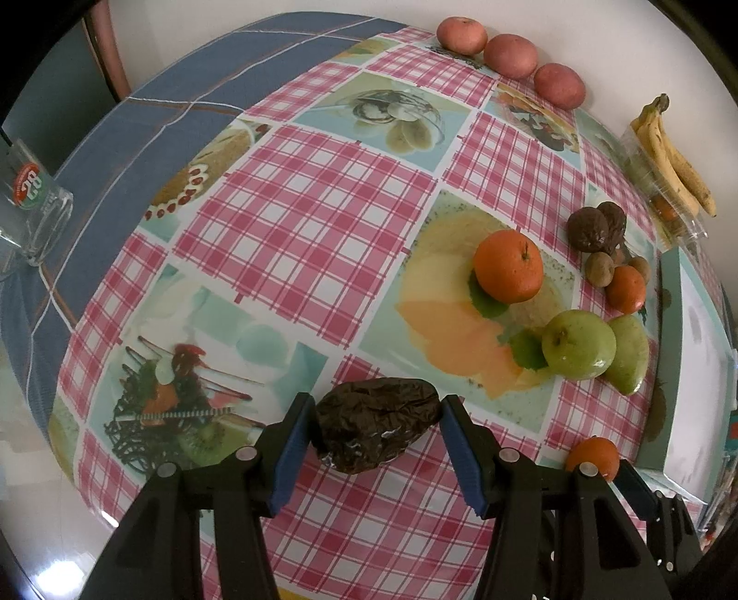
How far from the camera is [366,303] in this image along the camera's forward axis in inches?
5.41

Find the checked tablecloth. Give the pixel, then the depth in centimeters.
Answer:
(295,212), 14.6 centimeters

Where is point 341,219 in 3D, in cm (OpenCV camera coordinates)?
(-1.8, -5.7, 14.8)

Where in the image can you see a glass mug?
(32, 207)

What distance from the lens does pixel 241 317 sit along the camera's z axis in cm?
12.8

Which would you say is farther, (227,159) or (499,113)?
(499,113)

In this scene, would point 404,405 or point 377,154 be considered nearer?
point 404,405

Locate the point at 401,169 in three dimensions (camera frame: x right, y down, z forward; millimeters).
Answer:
(18, -100, 162)

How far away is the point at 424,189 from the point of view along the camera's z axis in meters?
0.16

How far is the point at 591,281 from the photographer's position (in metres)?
0.15

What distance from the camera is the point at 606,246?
148mm

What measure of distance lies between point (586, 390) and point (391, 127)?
0.745 feet

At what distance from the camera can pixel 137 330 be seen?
11.8cm

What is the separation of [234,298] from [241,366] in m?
0.03

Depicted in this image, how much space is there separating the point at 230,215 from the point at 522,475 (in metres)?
0.18

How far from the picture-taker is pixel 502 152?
0.18 meters

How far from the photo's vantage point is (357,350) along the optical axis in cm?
13.2

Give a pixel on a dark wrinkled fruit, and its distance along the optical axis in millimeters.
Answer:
(375, 422), 99 millimeters

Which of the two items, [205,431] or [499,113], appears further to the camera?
[499,113]

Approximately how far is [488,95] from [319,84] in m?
0.17
